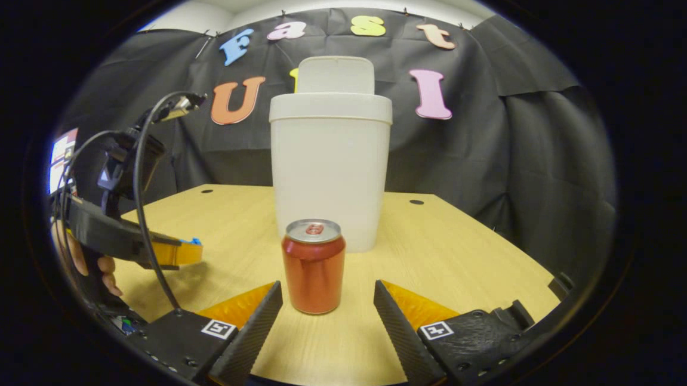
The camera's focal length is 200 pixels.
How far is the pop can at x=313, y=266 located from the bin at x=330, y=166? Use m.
Roughly 0.179 metres
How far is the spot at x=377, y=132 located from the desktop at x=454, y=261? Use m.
Roughly 0.296 metres
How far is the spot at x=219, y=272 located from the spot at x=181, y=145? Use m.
Roughly 1.027 metres
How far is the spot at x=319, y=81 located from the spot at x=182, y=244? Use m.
Roughly 0.491 metres
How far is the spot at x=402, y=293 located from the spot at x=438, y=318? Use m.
Roughly 0.042 metres
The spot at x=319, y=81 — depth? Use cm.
Roughly 41.1 centimetres
